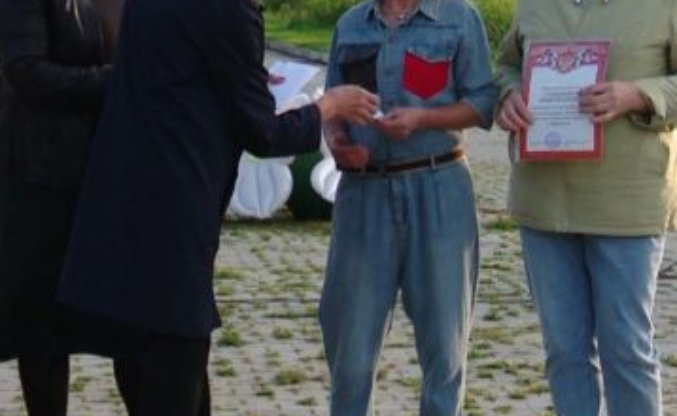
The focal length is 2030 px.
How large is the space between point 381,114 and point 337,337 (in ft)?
2.23

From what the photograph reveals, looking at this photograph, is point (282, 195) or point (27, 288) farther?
point (282, 195)

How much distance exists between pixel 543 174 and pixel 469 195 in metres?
0.21

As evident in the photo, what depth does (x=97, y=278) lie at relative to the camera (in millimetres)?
4943

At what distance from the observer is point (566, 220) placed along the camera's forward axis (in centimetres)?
556

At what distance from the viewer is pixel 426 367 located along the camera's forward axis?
5697 millimetres

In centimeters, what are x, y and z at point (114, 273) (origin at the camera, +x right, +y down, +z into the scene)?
(-54, 16, 492)

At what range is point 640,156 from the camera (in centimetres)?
551

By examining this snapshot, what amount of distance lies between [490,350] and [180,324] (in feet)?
11.7

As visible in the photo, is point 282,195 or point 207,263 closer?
point 207,263

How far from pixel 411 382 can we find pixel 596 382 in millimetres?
1997

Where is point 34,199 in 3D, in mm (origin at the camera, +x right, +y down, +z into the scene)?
(-830, -23, 5528)

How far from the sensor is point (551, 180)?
5.58 metres

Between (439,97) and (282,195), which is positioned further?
(282,195)

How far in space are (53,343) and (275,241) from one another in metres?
6.08

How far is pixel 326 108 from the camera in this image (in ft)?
17.2

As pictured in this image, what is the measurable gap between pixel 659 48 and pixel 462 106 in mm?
552

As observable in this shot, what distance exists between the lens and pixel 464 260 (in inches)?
220

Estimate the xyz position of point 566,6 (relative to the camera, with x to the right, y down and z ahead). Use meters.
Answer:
(0.62, -0.55, 5.56)

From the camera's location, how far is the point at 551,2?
560 centimetres

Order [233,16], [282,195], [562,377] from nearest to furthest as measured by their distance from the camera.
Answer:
[233,16]
[562,377]
[282,195]

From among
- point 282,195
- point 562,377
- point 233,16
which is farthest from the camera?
point 282,195

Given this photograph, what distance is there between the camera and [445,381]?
18.6ft
